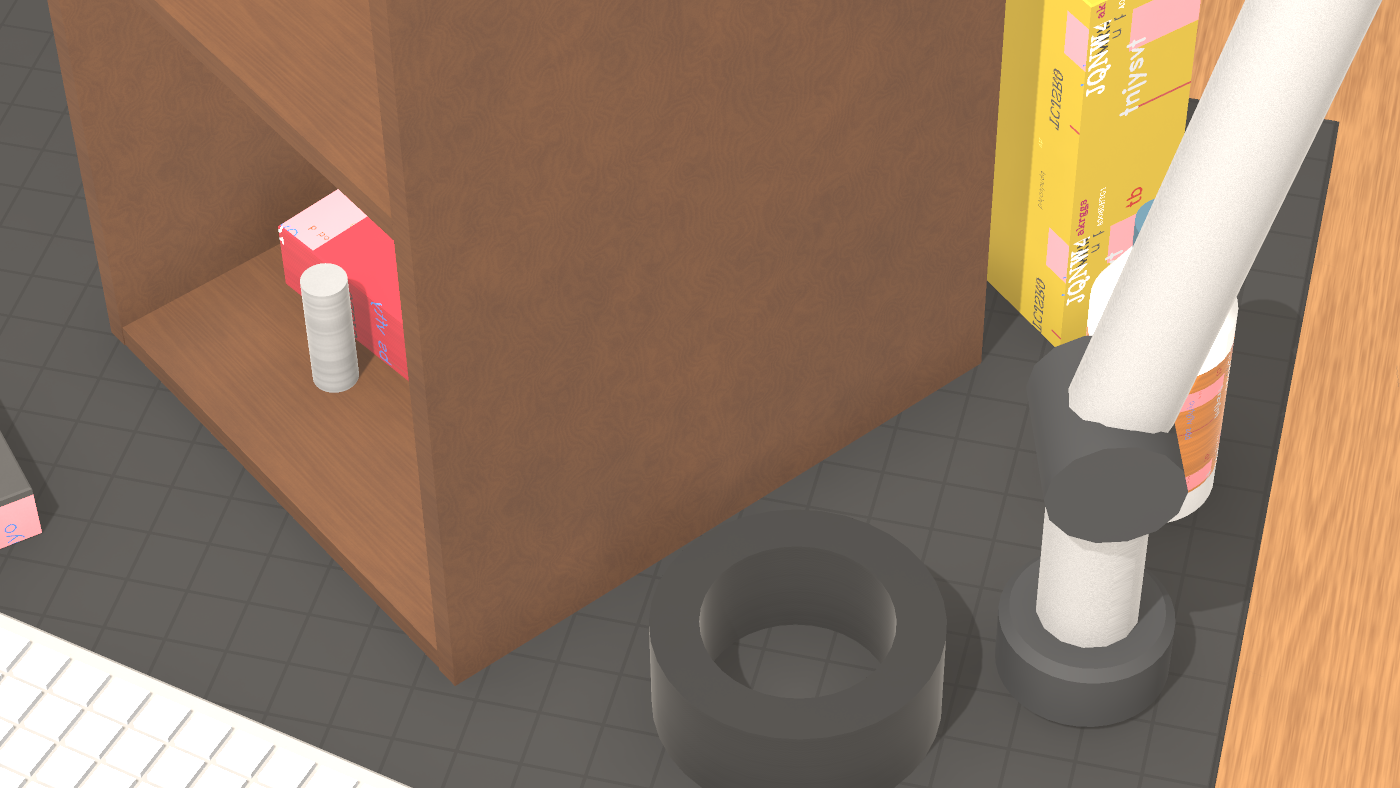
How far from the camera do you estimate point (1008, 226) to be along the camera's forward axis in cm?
148.4

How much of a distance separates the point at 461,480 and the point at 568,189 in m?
0.129

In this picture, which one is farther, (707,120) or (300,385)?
(300,385)

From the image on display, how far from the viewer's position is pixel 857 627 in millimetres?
1376

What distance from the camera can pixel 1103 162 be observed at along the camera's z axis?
1.421 metres

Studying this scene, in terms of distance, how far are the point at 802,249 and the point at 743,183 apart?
6.1 cm

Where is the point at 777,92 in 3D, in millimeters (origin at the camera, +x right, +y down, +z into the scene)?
(29, -112, 1279)

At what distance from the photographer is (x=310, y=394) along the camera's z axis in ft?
4.807

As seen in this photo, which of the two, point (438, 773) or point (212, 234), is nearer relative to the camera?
point (438, 773)

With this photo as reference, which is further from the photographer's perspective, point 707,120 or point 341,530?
point 341,530

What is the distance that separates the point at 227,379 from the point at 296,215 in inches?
3.06

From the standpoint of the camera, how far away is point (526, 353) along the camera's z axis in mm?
1272

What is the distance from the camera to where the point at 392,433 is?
1.449 m

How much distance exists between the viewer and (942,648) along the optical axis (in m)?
1.317

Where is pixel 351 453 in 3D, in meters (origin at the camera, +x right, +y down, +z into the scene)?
(-0.146, 0.025, 1.441)

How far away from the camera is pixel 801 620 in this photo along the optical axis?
1.386 meters

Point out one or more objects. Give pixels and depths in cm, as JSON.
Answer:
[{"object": "cylinder", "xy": [329, 327], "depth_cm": 143.7}]

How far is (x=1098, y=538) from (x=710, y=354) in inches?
6.94
